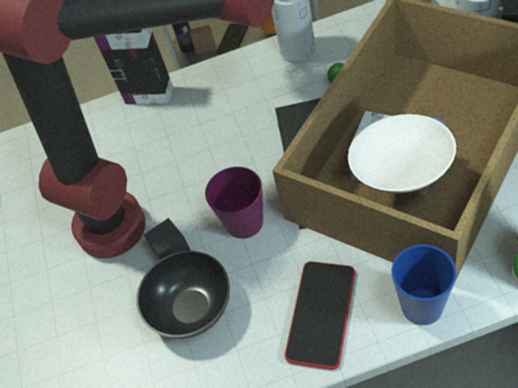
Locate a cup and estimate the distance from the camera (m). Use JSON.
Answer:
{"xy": [423, 281], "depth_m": 0.919}

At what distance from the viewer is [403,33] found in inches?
45.05

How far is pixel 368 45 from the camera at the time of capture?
1.069m

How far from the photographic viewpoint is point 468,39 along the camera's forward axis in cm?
108.2

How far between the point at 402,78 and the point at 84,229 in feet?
1.857

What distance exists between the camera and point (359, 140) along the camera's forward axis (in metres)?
0.978

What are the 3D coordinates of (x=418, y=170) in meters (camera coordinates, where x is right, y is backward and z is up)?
(0.216, -0.944, 0.032)

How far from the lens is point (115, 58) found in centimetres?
114.2

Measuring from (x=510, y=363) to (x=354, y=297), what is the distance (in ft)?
3.105

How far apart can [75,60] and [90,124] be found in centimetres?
152.2

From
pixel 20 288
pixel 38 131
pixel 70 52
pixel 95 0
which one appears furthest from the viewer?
pixel 70 52

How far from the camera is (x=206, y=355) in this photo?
934mm

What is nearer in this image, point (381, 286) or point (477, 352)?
point (381, 286)

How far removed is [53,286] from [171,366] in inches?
9.30

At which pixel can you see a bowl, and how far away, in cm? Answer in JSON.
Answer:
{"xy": [183, 294], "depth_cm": 98.9}

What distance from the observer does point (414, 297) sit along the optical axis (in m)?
0.828

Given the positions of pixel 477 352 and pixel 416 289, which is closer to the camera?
pixel 416 289

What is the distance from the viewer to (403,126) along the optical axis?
0.985 metres

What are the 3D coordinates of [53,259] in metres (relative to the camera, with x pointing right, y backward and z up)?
(-0.313, -1.066, -0.101)
